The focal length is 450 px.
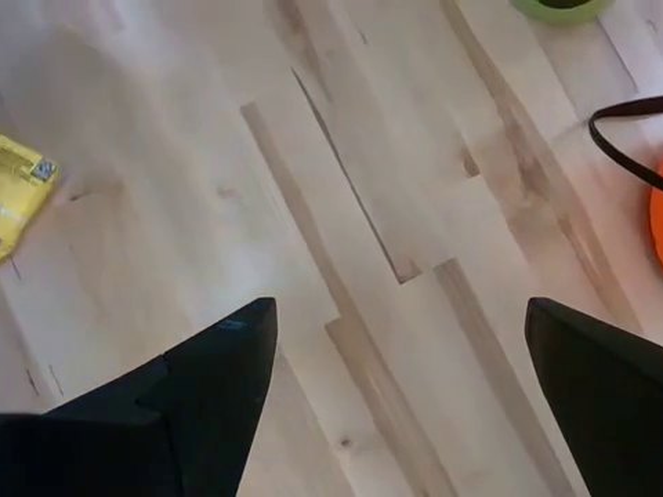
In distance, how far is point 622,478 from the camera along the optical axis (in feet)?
0.23

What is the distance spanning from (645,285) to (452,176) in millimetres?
163

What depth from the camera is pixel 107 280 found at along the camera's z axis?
295mm

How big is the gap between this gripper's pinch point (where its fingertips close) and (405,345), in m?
0.20

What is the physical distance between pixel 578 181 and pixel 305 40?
21.9cm

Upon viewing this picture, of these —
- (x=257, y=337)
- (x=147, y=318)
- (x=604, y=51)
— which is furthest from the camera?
(x=604, y=51)

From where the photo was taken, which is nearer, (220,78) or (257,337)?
(257,337)

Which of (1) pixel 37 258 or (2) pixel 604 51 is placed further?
(2) pixel 604 51

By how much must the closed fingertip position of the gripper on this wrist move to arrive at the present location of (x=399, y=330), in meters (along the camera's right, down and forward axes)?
(0.026, 0.037, 0.191)

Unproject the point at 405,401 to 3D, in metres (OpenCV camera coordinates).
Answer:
(0.049, 0.101, 0.295)

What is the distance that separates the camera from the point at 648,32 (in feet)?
1.06

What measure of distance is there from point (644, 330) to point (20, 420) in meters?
0.37

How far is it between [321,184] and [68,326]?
0.594 feet

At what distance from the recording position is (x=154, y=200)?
30.1 centimetres

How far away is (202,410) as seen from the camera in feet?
0.23

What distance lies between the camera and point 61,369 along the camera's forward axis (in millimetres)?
290

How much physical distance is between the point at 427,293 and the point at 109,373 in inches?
8.17

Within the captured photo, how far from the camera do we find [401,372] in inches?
11.66

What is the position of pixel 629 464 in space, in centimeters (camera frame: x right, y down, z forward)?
(4.9, 3.6, 6.9)

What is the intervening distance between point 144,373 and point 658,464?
7.9 centimetres

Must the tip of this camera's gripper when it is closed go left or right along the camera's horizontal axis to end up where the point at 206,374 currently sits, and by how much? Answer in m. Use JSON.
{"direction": "left", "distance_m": 0.039}

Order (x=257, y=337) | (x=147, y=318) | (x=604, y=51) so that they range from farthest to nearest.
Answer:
(x=604, y=51) > (x=147, y=318) > (x=257, y=337)

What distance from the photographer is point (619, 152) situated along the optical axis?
26.6cm

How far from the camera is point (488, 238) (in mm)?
306

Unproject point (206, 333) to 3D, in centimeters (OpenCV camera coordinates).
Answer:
(-2.3, 1.6, 8.7)

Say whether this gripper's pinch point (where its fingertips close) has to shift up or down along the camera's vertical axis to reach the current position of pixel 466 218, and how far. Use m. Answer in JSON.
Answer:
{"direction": "up", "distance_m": 0.039}

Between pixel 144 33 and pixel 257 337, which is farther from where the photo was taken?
pixel 144 33
